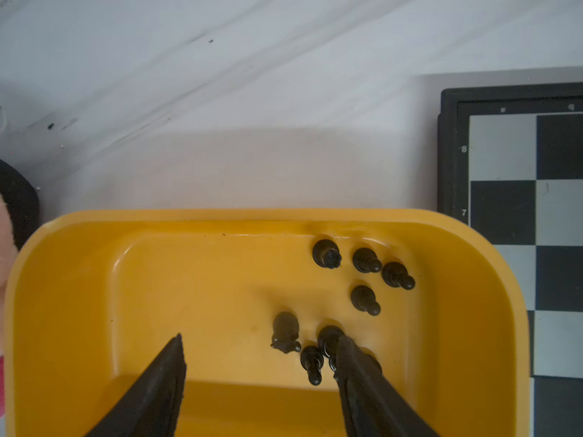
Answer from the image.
(1) In photo terms, if a rope tied to the yellow tray at (120, 279) is pulled leftwards, does the yellow tray at (120, 279) move away from the centre or toward the centre? Answer in JSON.
Solution: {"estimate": "away from the centre"}
(2) If this photo were mirrored horizontally, on which side of the gripper would the pawn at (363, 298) appear, left or right? Answer in JSON.
Solution: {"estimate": "left"}
